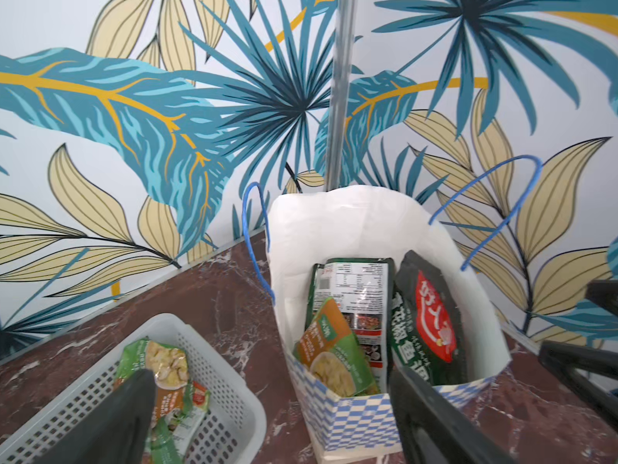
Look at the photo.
If the basket at (230,437) were moved to the right, would it end up farther from the gripper? Format: JSON
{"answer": false}
What lateral direction should the gripper take to approach the packet at (327,350)? Format: JSON
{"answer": "right"}
In screen terms, is the packet at (327,350) up or down from the basket at (230,437)? Format: JSON
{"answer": "up"}
